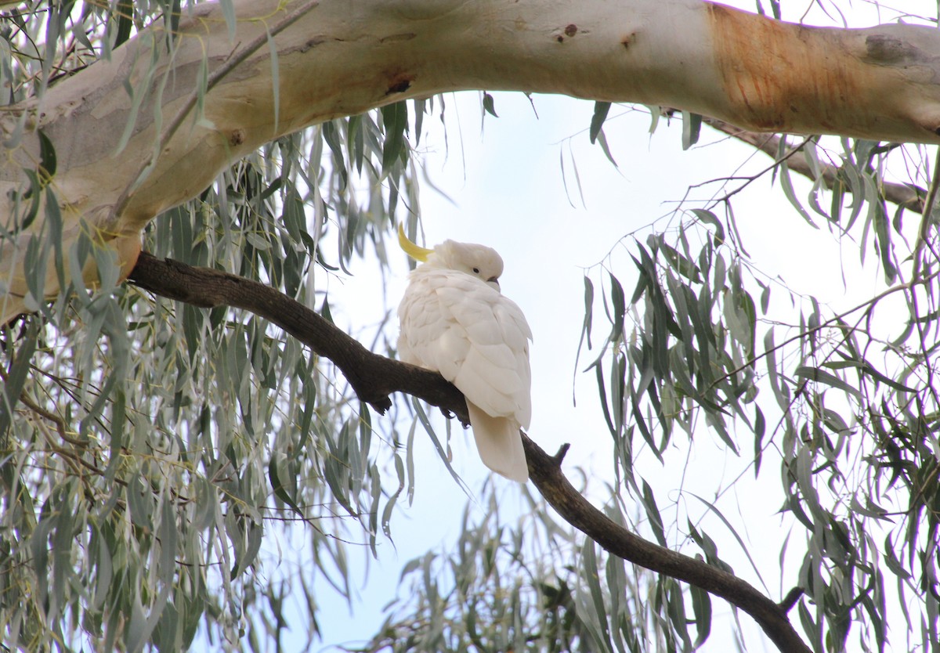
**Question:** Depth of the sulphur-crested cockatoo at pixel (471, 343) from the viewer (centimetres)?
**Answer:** It's roughly 236.2 cm from the lens.

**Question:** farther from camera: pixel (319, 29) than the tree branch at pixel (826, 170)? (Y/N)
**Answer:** N

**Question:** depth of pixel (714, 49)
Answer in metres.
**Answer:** It's about 1.698 m away.

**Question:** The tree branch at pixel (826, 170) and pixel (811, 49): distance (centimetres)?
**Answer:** The distance is about 105.9 cm.

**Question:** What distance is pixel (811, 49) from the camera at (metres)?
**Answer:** Pixel (811, 49) sits about 1.693 m away.

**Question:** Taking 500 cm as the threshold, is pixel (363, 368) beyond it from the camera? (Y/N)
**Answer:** N

